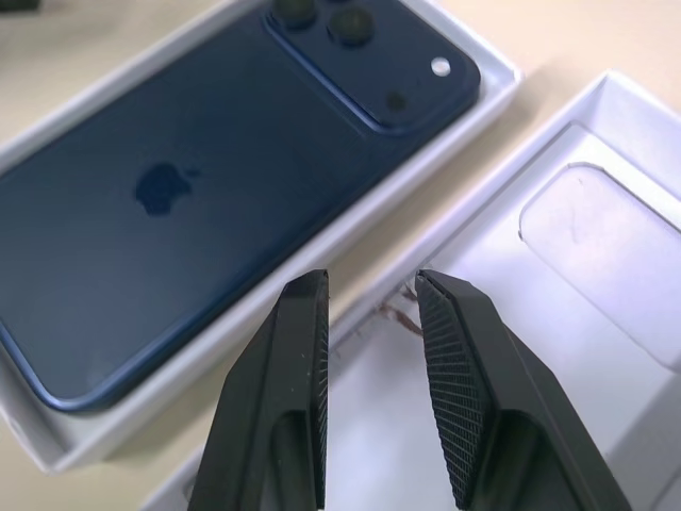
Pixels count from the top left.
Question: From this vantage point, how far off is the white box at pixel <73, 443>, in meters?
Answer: 0.107

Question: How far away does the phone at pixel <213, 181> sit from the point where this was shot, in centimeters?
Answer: 12.2

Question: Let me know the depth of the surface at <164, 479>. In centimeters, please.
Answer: 11.4

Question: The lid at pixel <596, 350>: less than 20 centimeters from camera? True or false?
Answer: true

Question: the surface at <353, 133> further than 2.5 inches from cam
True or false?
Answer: true

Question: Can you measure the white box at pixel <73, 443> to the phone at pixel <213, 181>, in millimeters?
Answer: 79

